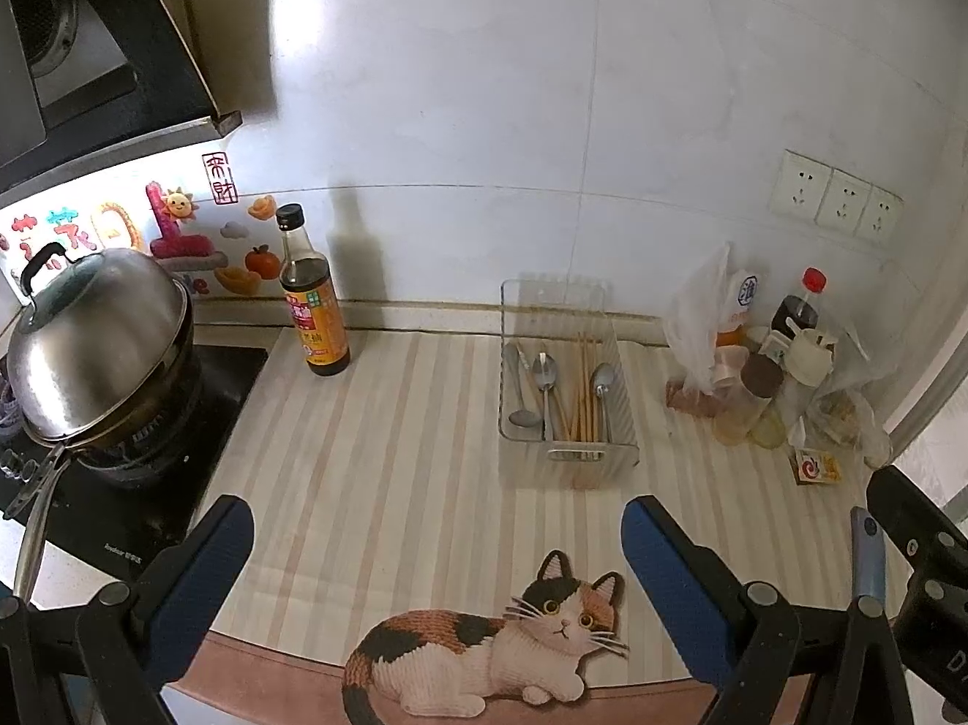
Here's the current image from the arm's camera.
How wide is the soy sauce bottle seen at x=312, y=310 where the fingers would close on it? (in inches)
2.3 inches
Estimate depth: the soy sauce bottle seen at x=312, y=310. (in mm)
525 millimetres
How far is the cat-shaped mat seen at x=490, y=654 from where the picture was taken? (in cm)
35.8 centimetres
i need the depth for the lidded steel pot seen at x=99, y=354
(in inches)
15.3 inches
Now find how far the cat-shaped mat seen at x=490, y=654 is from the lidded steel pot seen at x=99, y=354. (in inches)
19.8 inches
